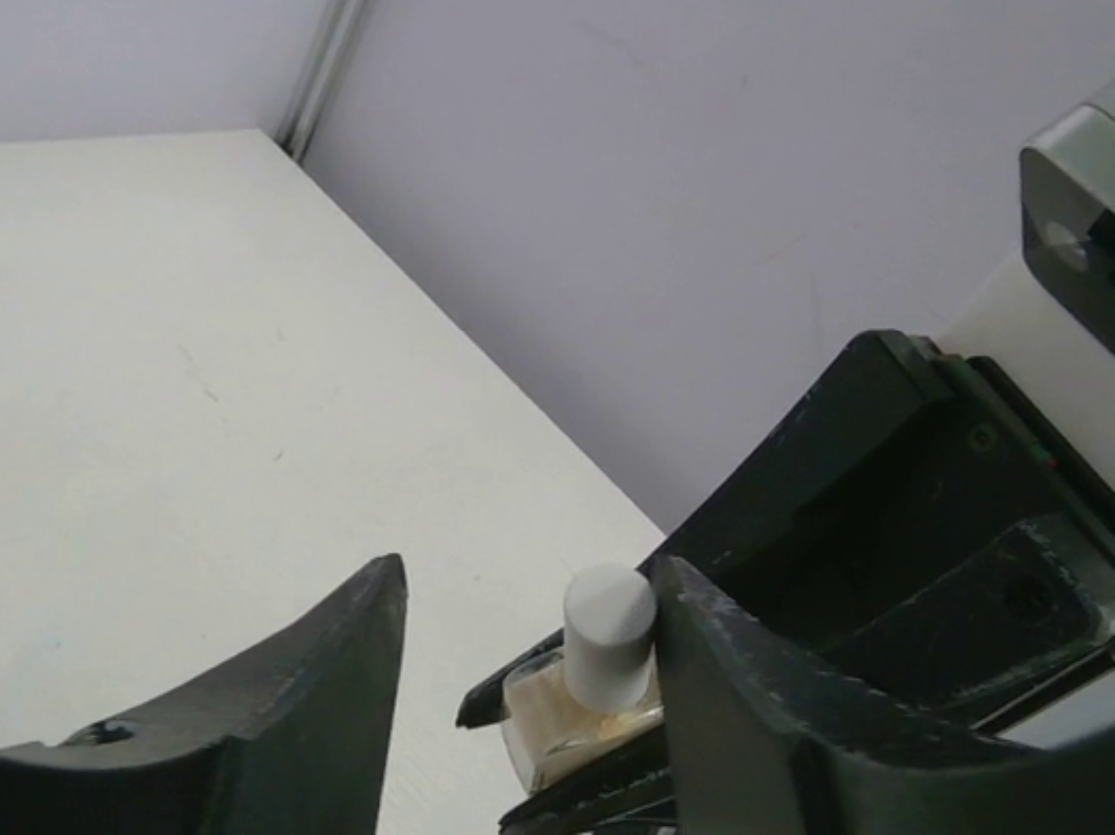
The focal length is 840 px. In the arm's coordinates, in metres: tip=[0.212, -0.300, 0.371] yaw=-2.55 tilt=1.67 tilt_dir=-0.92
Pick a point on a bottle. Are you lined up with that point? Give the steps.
Bottle: pixel (581, 698)
Spot straight below the gripper: below the picture
Error right in the picture ~ 0.020 m
Error up in the picture ~ -0.011 m, after correcting for the viewing angle (in raw pixels, the point is above the landing spot)
Picture right, in the arm's axes = (cos(yaw), sin(yaw)) = (cos(-2.55), sin(-2.55)) = (-0.830, -0.558)
Picture up, in the arm's axes = (-sin(yaw), cos(yaw)) = (0.558, -0.830)
Move = error right * picture right + error up * picture up = 0.020 * (-0.830, -0.558) + (-0.011) * (0.558, -0.830) = (-0.023, -0.002) m
Target = tip + move = (0.212, -0.300) + (-0.023, -0.002) = (0.189, -0.302) m
Length of the move = sqrt((-0.023)**2 + (-0.002)**2) = 0.023 m
Lined up (within 0.02 m)? 0.023 >= 0.02, so no
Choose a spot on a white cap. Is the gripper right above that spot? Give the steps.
White cap: pixel (609, 598)
Spot straight below the gripper: below the picture
Error right in the picture ~ 0.012 m
Error up in the picture ~ -0.008 m, after correcting for the viewing angle (in raw pixels, the point is above the landing spot)
Picture right, in the arm's axes = (cos(yaw), sin(yaw)) = (cos(-2.55), sin(-2.55)) = (-0.830, -0.558)
Picture up, in the arm's axes = (-sin(yaw), cos(yaw)) = (0.558, -0.830)
Move = error right * picture right + error up * picture up = 0.012 * (-0.830, -0.558) + (-0.008) * (0.558, -0.830) = (-0.014, 0.000) m
Target = tip + move = (0.212, -0.300) + (-0.014, 0.000) = (0.198, -0.300) m
Length of the move = sqrt((-0.014)**2 + 0.000**2) = 0.014 m
Lined up (within 0.02 m)? 0.014 < 0.02, so yes
